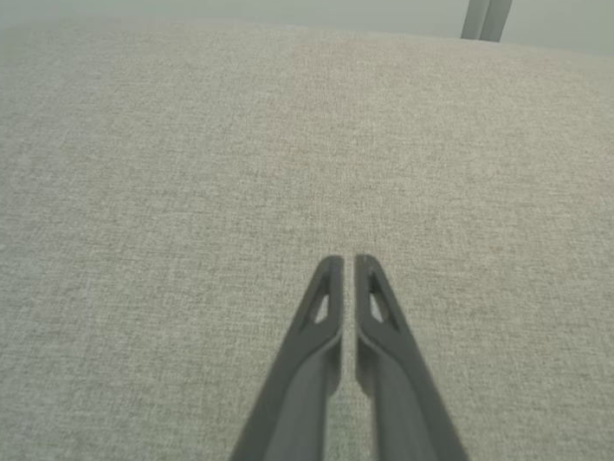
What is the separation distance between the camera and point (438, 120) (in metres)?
0.254

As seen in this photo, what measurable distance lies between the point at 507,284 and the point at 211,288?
121mm

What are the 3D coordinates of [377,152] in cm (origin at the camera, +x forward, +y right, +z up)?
(22.9, 3.9, 4.3)

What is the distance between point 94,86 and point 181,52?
73 millimetres

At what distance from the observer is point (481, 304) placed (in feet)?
0.532

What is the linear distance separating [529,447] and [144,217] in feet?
0.581

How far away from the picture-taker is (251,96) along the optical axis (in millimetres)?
273

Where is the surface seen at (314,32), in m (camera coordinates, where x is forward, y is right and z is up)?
(0.366, 0.008, 0.171)

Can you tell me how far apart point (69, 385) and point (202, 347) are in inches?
1.76

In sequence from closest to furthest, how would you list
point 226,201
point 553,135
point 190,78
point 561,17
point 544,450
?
point 544,450 → point 226,201 → point 553,135 → point 190,78 → point 561,17

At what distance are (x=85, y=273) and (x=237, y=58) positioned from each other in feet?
0.680

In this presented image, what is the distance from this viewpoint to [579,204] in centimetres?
20.0

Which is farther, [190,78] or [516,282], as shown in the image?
[190,78]

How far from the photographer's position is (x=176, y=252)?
0.593ft

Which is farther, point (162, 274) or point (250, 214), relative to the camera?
point (250, 214)

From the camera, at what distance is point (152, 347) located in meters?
0.153

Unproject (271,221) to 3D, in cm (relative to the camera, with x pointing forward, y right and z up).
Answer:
(19.3, -1.6, 0.4)

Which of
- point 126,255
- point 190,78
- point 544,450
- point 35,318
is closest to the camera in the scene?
point 544,450

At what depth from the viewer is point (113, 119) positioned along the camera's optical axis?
252mm

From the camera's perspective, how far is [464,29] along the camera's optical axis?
26.34 inches

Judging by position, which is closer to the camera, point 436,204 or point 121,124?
point 436,204

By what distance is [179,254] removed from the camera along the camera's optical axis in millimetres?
180

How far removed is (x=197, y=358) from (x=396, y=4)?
0.670m
